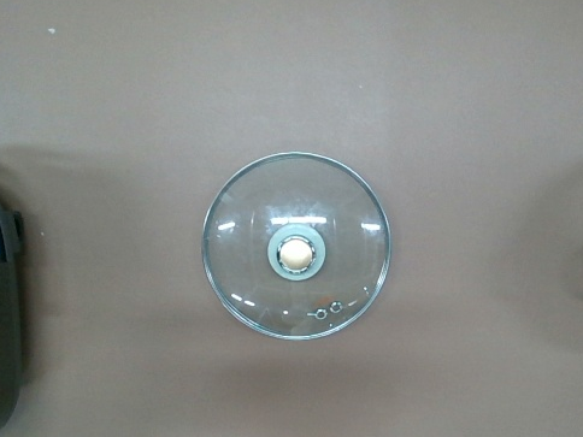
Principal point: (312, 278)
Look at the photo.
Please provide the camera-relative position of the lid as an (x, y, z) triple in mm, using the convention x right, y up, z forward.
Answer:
(-19, 39, 579)
